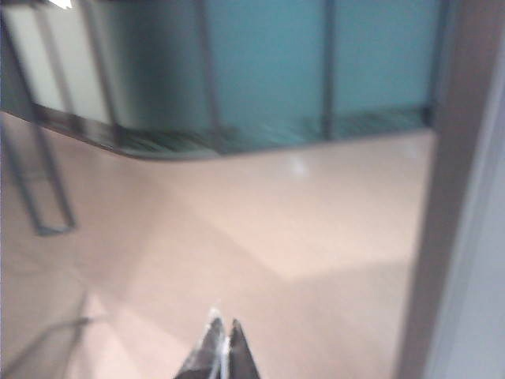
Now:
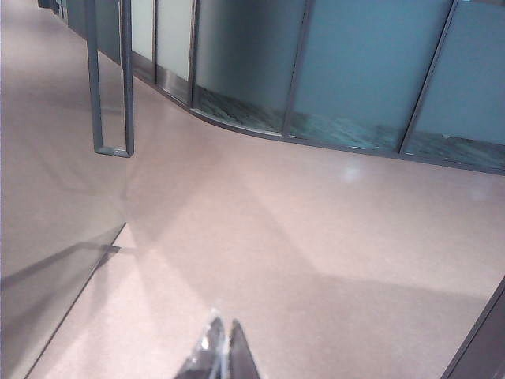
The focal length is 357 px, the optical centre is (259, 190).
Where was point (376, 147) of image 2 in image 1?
[306, 138]
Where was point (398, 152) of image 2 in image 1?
[326, 138]
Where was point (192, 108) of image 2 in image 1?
[122, 149]
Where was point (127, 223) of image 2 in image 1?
[89, 290]
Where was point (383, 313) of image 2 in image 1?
[349, 297]
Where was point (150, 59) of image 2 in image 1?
[63, 111]
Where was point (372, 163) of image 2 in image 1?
[307, 154]
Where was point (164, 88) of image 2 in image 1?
[87, 137]
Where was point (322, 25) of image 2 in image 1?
[224, 42]
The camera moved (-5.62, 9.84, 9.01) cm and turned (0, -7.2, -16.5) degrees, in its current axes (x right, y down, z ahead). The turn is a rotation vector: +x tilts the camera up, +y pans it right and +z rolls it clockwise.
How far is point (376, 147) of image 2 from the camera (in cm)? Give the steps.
Match in image 1: (306, 138)
Lens distortion: small
Corrected for the turn = (306, 138) rotated by (0, 7.2, 16.5) degrees = (365, 159)
Disparity in y = 159 − 147 = 12 px
Pixels from centre = 159 − 190 = -31 px
Depth = (focal length × move down − pixels from centre × move ahead) ÷ disparity = (357 × 9.84 − (-31) × 9.01) ÷ 12 = (3512.88 − (-279.31)) ÷ 12 = 3792.19 ÷ 12 = 316.0 cm
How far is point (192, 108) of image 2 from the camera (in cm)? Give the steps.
Match in image 1: (122, 149)
Lens distortion: small
Corrected for the turn = (122, 149) rotated by (0, 7.2, 16.5) degrees = (187, 121)
Disparity in y = 121 − 108 = 13 px
Pixels from centre = 121 − 190 = -69 px
Depth = (focal length × move down − pixels from centre × move ahead) ÷ disparity = (357 × 9.84 − (-69) × 9.01) ÷ 13 = (3512.88 − (-621.69)) ÷ 13 = 4134.57 ÷ 13 = 318.0 cm
